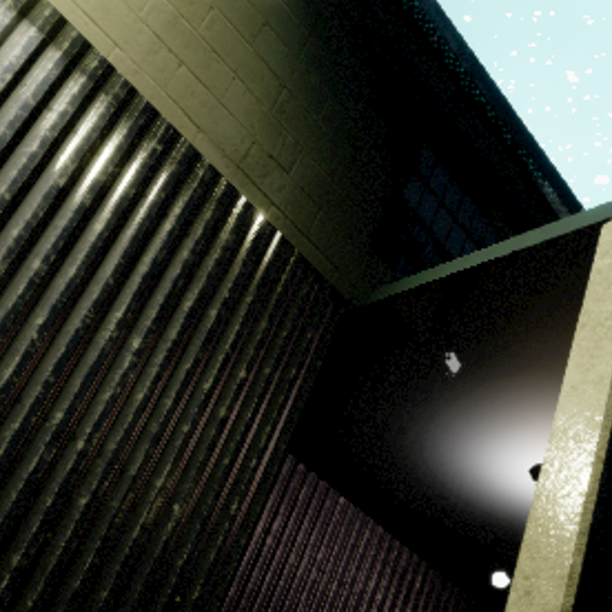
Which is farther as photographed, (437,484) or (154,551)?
(437,484)

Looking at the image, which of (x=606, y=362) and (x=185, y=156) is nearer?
(x=606, y=362)

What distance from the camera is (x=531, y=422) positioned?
5262mm

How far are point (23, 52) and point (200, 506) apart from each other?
2.58 m

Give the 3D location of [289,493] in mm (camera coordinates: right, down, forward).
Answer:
(-165, 1859, 6875)

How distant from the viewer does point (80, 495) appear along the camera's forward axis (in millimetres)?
3373

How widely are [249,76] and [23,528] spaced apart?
324 centimetres

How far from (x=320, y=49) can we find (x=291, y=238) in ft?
4.92

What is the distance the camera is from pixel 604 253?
3681 mm

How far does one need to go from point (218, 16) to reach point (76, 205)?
1.78 metres

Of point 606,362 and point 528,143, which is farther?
point 528,143

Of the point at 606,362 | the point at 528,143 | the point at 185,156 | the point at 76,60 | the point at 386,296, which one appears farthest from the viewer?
the point at 528,143

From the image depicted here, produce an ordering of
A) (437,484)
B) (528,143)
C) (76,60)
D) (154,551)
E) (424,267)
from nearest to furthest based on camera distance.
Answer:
(154,551) → (76,60) → (424,267) → (437,484) → (528,143)

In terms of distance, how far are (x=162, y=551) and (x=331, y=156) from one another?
3.03m

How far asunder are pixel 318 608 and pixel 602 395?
463 centimetres

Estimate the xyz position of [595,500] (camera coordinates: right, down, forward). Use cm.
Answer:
(109, 75, 277)

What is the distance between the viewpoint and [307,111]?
5.28m

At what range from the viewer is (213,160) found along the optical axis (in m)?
4.57

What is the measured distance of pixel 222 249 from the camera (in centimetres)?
444

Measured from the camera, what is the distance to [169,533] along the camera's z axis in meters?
3.66

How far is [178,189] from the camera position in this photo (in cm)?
433

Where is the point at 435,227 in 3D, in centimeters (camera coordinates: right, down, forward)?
(102, -59, 626)

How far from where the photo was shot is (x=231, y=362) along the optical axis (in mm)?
4260
